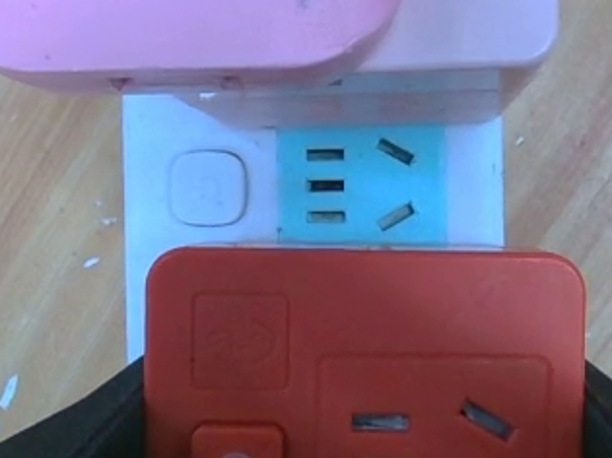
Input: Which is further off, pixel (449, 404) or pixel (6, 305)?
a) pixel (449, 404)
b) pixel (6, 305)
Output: b
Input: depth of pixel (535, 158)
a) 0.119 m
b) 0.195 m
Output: b
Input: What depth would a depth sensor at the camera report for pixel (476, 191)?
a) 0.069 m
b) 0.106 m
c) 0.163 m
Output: c
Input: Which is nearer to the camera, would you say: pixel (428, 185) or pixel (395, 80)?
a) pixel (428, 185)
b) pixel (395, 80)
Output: b
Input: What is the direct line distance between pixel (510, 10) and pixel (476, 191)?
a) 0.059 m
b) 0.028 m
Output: a
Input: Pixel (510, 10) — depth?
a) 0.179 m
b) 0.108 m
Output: b
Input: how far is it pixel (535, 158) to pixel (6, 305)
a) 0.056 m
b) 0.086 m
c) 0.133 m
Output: c
